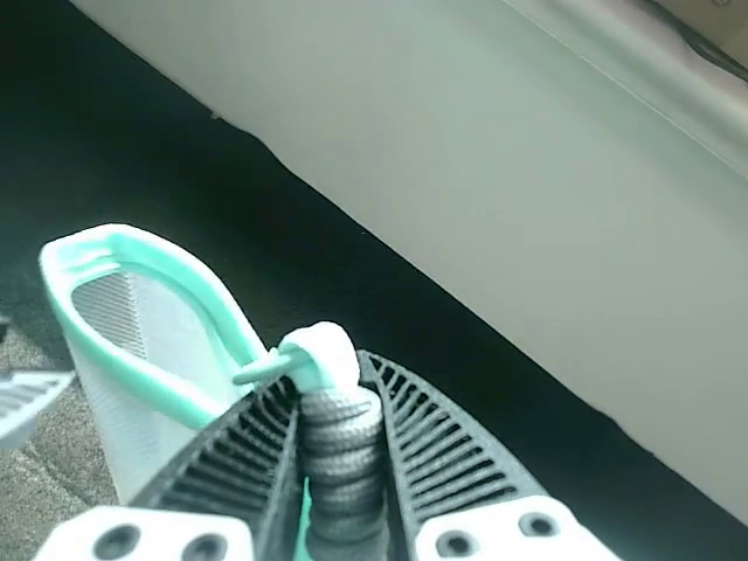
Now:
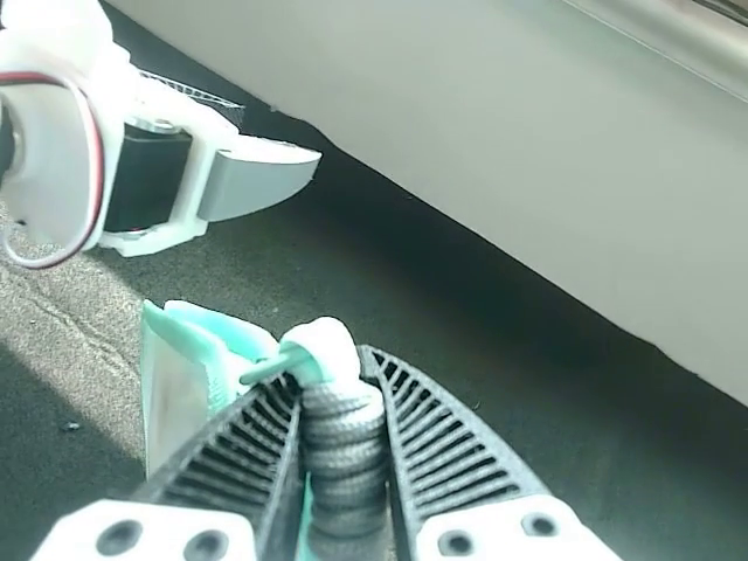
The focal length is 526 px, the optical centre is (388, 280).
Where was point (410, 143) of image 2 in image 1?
[367, 173]
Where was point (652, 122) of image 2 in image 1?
[637, 188]
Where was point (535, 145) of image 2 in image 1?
[505, 195]
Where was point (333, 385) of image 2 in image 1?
moved
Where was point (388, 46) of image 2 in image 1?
[349, 64]
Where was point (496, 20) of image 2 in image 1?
[474, 52]
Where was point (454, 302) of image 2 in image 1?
[400, 356]
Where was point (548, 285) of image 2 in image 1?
[504, 343]
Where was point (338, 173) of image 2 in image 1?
[283, 196]
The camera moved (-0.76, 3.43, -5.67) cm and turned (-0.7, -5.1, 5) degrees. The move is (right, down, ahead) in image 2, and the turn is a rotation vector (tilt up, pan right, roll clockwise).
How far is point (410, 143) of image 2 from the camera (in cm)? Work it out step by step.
Match in image 1: (367, 173)
Lens distortion: small
Without the rotation = (367, 173) rotated by (0.7, 5.1, -5) degrees = (404, 167)
Parallax in y = 167 - 143 = 24 px
Pixels from centre = 167 - 280 = -113 px
Depth = (focal length × move down - pixels from centre × move ahead) / parallax = (526 × 3.43 - (-113) × (-5.67)) / 24 = (1804.18 - 640.71) / 24 = 1163.47 / 24 = 48.5 cm
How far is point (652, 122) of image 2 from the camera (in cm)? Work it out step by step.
Match in image 1: (637, 188)
Lens distortion: small
Without the rotation = (637, 188) rotated by (0.7, 5.1, -5) degrees = (688, 152)
Parallax in x = 688 - 652 = 36 px
Pixels from centre = 688 - 388 = 300 px
Depth = (focal length × move right - pixels from centre × move ahead) / parallax = (526 × (-0.76) - 300 × (-5.67)) / 36 = (-399.76 - (-1701)) / 36 = 1301.24 / 36 = 36.1 cm
